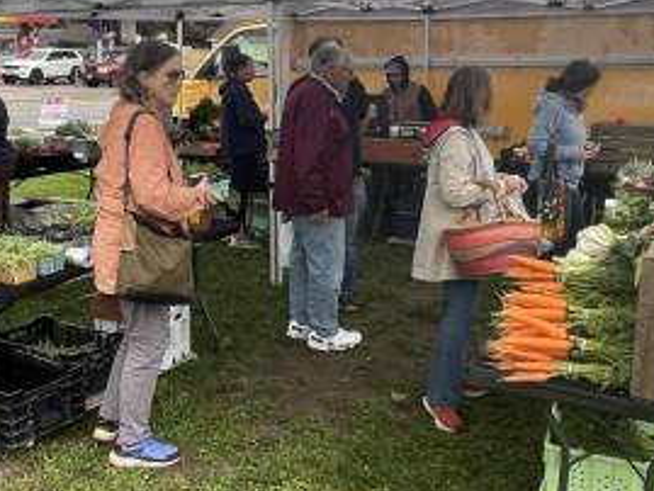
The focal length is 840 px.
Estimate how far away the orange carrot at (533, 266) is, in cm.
292.2
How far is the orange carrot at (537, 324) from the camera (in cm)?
266.3
